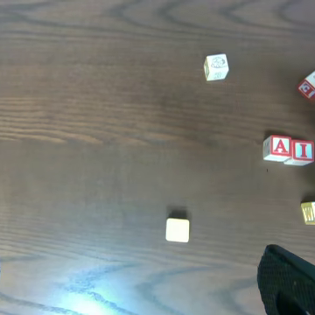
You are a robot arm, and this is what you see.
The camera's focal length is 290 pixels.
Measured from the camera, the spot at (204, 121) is 469 mm away.
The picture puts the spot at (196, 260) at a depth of 418 mm.
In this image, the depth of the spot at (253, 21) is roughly 513 mm.
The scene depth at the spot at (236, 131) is 465 mm.
